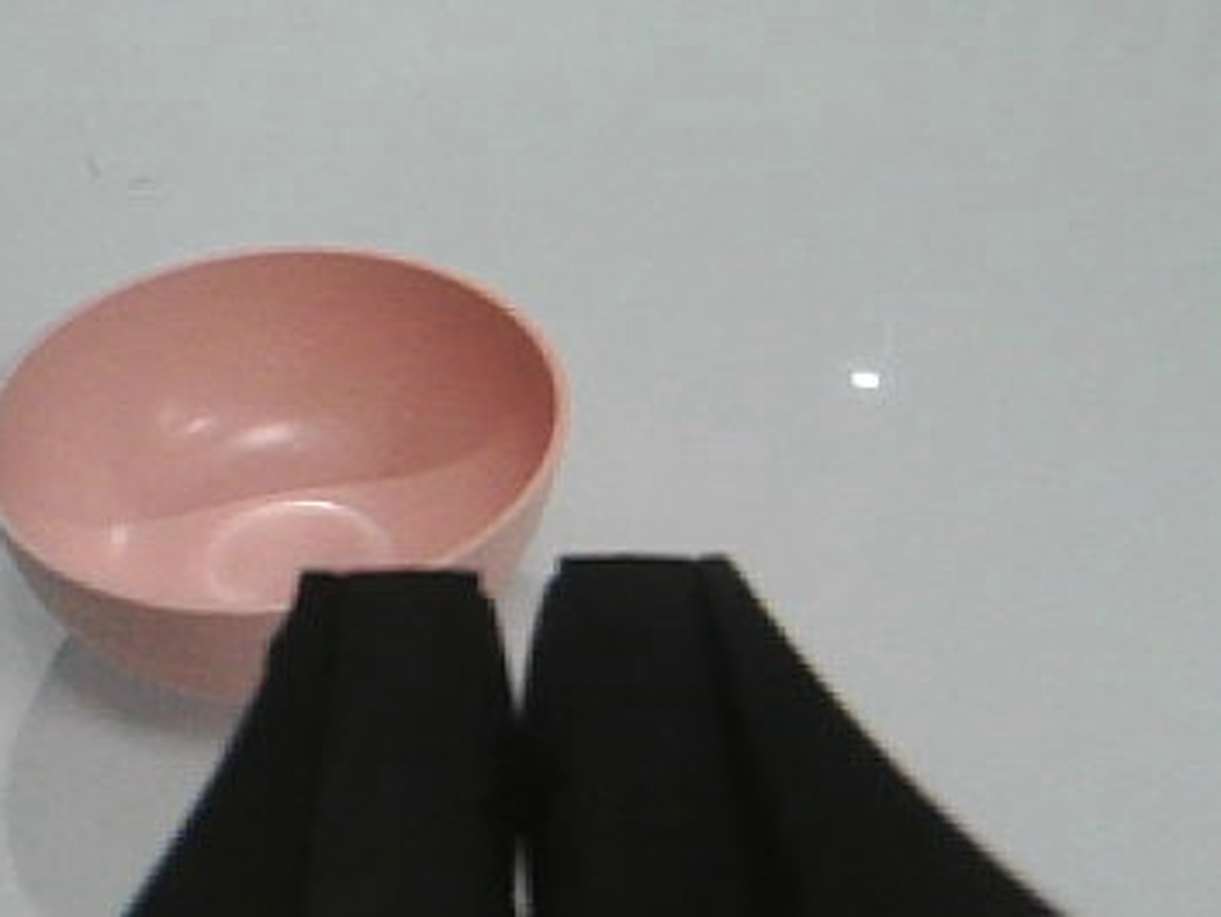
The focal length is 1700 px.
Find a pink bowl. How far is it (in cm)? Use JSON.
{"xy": [268, 441], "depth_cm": 44.3}
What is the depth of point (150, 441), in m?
0.43
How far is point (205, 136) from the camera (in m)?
0.62
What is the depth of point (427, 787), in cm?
9.0
